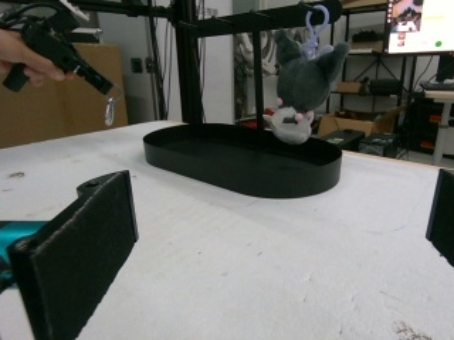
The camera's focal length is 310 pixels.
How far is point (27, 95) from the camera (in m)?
1.686
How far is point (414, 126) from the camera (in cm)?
250.1
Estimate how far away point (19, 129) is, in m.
1.712
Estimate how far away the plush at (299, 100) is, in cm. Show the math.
Physical span: about 10.6 cm
Opposite edges: (290, 143), (308, 59)
Apparent span = sqrt((308 - 290)^2 + (143 - 59)^2) = 86 px
Depth = focal length * physical span / apparent span = 310 * 10.6 / 86 = 38.2 cm
